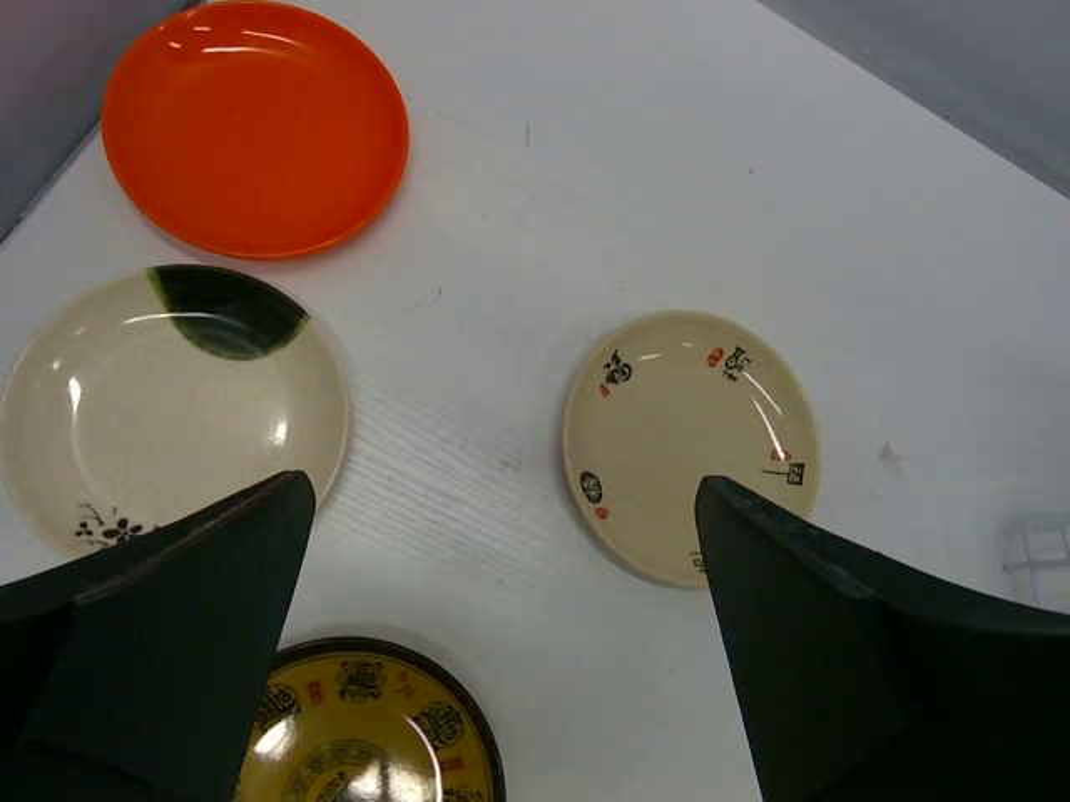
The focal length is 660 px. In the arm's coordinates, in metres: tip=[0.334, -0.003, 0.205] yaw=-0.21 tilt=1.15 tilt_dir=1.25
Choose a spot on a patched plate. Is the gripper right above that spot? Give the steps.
Patched plate: pixel (168, 401)
Where the gripper would land: (428, 536)
Error right in the picture ~ -0.128 m
Error up in the picture ~ 0.061 m
Picture right, in the arm's axes = (cos(yaw), sin(yaw)) = (cos(-0.21), sin(-0.21)) = (0.978, -0.208)
Picture up, in the arm's axes = (-sin(yaw), cos(yaw)) = (0.208, 0.978)
Move = error right * picture right + error up * picture up = -0.128 * (0.978, -0.208) + 0.061 * (0.208, 0.978) = (-0.112, 0.086) m
Goal = tip + move = (0.334, -0.003) + (-0.112, 0.086) = (0.222, 0.083) m
Length of the move = sqrt((-0.112)**2 + 0.086**2) = 0.141 m
Lined up (within 0.02 m)? 0.141 >= 0.02, so no
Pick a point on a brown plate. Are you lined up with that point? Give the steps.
Brown plate: pixel (360, 736)
Where the gripper would land: (428, 536)
Error right in the picture ~ -0.027 m
Error up in the picture ~ -0.092 m
Picture right, in the arm's axes = (cos(yaw), sin(yaw)) = (cos(-0.21), sin(-0.21)) = (0.978, -0.208)
Picture up, in the arm's axes = (-sin(yaw), cos(yaw)) = (0.208, 0.978)
Move = error right * picture right + error up * picture up = -0.027 * (0.978, -0.208) + (-0.092) * (0.208, 0.978) = (-0.046, -0.084) m
Goal = tip + move = (0.334, -0.003) + (-0.046, -0.084) = (0.288, -0.087) m
Length of the move = sqrt((-0.046)**2 + (-0.084)**2) = 0.096 m
Lined up (within 0.02 m)? 0.096 >= 0.02, so no
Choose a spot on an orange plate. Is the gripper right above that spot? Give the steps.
Orange plate: pixel (254, 126)
Where the gripper would land: (428, 536)
Error right in the picture ~ -0.103 m
Error up in the picture ~ 0.215 m
Picture right, in the arm's axes = (cos(yaw), sin(yaw)) = (cos(-0.21), sin(-0.21)) = (0.978, -0.208)
Picture up, in the arm's axes = (-sin(yaw), cos(yaw)) = (0.208, 0.978)
Move = error right * picture right + error up * picture up = -0.103 * (0.978, -0.208) + 0.215 * (0.208, 0.978) = (-0.056, 0.232) m
Goal = tip + move = (0.334, -0.003) + (-0.056, 0.232) = (0.278, 0.229) m
Length of the move = sqrt((-0.056)**2 + 0.232**2) = 0.239 m
Lined up (within 0.02 m)? 0.239 >= 0.02, so no
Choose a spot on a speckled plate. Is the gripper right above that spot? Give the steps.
Speckled plate: pixel (691, 443)
Where the gripper would land: (428, 536)
Error right in the picture ~ 0.143 m
Error up in the picture ~ 0.053 m
Picture right, in the arm's axes = (cos(yaw), sin(yaw)) = (cos(-0.21), sin(-0.21)) = (0.978, -0.208)
Picture up, in the arm's axes = (-sin(yaw), cos(yaw)) = (0.208, 0.978)
Move = error right * picture right + error up * picture up = 0.143 * (0.978, -0.208) + 0.053 * (0.208, 0.978) = (0.151, 0.022) m
Goal = tip + move = (0.334, -0.003) + (0.151, 0.022) = (0.485, 0.019) m
Length of the move = sqrt(0.151**2 + 0.022**2) = 0.153 m
Lined up (within 0.02 m)? 0.153 >= 0.02, so no
